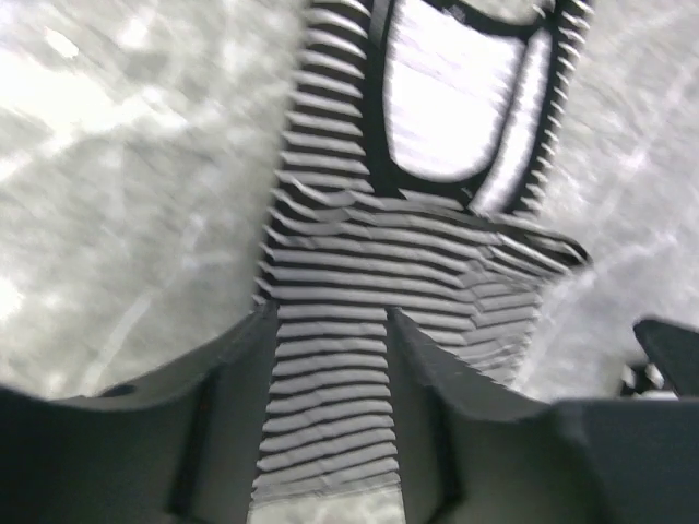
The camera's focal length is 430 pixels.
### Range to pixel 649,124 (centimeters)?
37.5

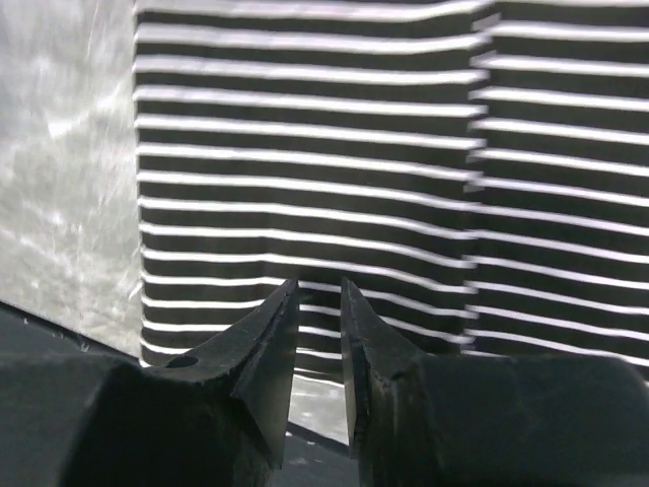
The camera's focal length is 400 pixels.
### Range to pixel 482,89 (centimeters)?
13.3

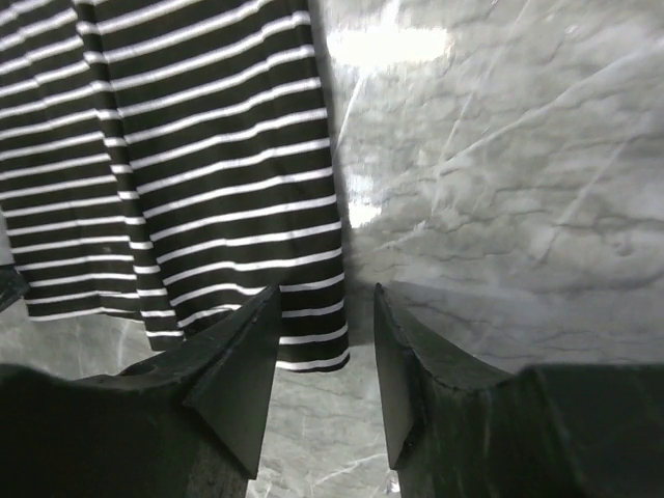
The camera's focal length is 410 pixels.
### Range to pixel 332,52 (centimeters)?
13.3

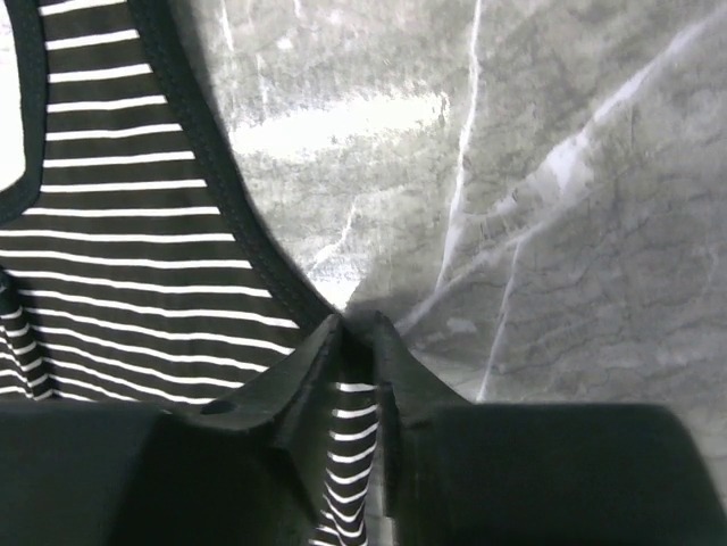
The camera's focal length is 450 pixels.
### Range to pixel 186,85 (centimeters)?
14.1

